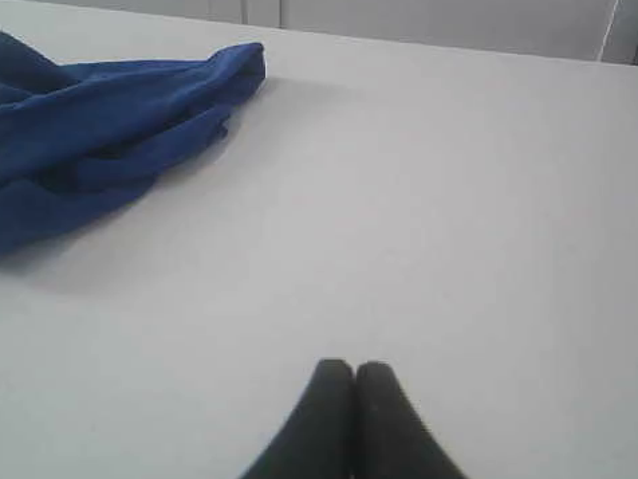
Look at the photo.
### Quick sanity check: the point at [4, 163] more than 300mm out from the camera? (yes/no)
Yes

### What's the camera depth reading for the point at [381, 52]?
682mm

### How much is the distance from the point at [590, 181] to the point at [381, 52]?
285mm

### How far back from the lens is the point at [201, 118]?
497mm

### depth of the point at [335, 282]
397mm

